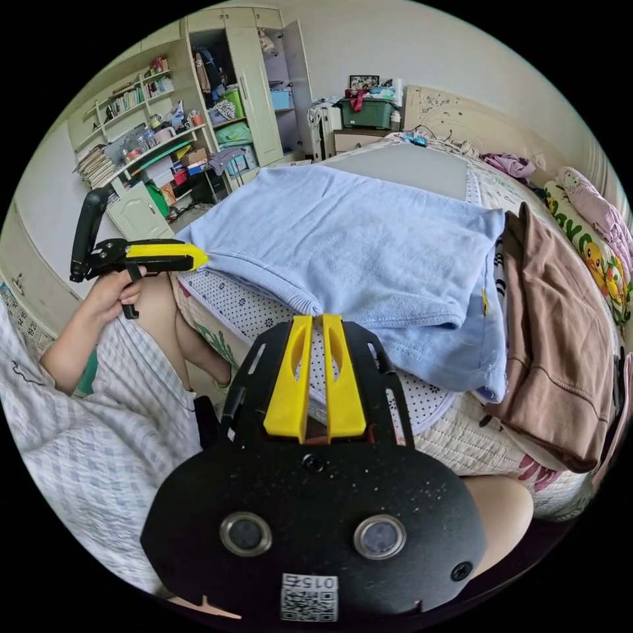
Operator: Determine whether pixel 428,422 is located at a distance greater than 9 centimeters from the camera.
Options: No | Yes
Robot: Yes
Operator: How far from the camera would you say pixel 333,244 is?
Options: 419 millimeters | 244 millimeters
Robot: 244 millimeters
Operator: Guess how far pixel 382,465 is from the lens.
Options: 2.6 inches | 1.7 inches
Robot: 1.7 inches
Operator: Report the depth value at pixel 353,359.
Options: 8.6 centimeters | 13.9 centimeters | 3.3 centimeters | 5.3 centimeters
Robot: 8.6 centimeters
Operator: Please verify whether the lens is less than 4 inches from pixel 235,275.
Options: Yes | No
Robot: No
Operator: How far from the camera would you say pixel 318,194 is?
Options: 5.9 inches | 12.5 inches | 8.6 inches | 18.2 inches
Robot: 12.5 inches
